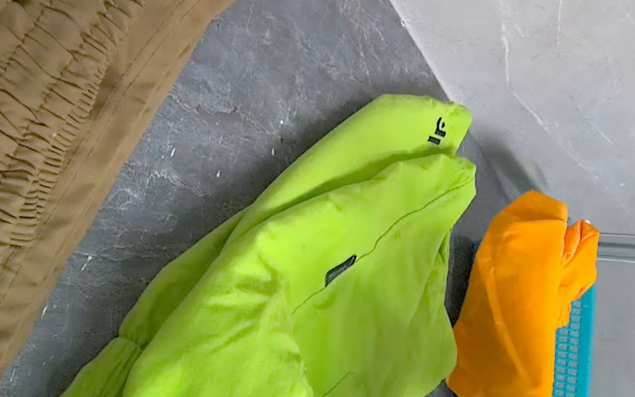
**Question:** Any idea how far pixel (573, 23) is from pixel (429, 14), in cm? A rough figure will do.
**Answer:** I'd say 14 cm.

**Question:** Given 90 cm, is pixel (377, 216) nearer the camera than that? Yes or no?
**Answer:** yes

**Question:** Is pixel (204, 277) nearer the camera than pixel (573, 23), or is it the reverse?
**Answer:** The closer one is pixel (204, 277).

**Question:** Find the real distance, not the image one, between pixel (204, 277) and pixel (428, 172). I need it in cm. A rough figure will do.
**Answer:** Roughly 26 cm in a straight line.

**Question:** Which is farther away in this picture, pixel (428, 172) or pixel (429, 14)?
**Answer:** Pixel (429, 14) is the farther one.

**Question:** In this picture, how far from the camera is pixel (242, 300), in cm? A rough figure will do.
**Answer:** Maybe 26 cm.

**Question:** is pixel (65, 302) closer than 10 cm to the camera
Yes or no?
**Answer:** no

